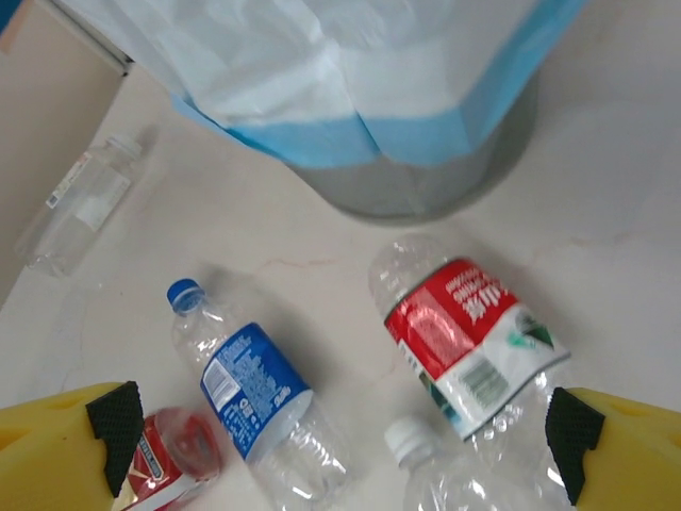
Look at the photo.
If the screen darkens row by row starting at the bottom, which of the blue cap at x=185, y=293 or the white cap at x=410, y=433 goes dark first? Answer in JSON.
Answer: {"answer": "the white cap"}
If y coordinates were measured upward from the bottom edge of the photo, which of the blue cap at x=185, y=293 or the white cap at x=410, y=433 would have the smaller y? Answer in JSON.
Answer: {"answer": "the white cap"}
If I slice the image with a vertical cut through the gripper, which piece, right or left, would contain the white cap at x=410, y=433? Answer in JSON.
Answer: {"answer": "right"}
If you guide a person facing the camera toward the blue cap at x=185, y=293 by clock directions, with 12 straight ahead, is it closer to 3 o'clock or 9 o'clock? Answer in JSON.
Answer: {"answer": "3 o'clock"}
